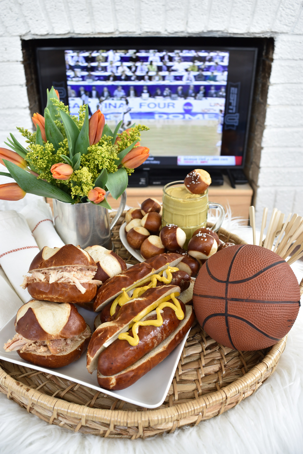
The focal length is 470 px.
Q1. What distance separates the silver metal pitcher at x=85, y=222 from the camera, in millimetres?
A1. I'd say 753 mm.

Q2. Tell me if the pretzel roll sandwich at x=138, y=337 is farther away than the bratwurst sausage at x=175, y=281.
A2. no

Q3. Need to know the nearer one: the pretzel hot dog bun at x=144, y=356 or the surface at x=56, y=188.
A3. The nearer one is the pretzel hot dog bun at x=144, y=356.

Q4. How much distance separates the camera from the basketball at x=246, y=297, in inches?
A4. It's about 23.0 in away.

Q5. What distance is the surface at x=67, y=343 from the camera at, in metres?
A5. The surface at x=67, y=343 sits about 0.599 m away.

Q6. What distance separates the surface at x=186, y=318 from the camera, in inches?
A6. 25.1 in.

